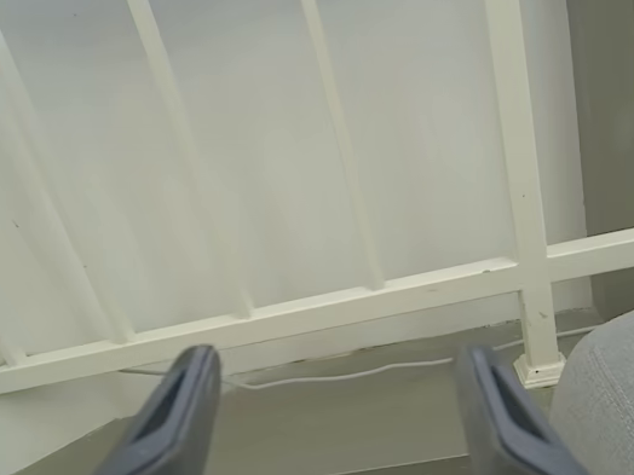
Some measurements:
I want to know how far the surface at (303,167) is from the surface at (350,320).
Approximately 29.5 cm.
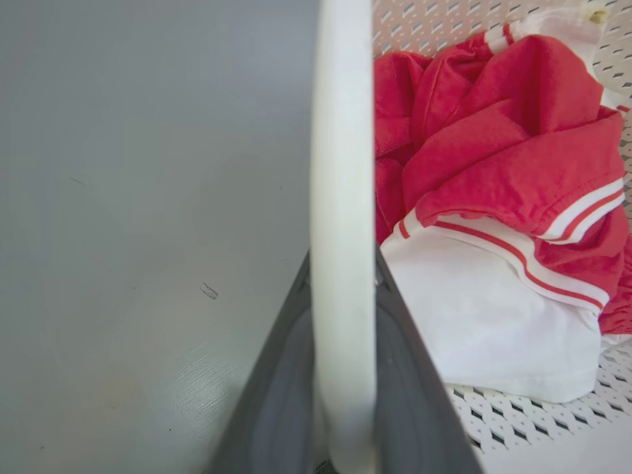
I want to know how far the surface at (168,187) is from the surface at (540,324).
Approximately 29.0 cm.
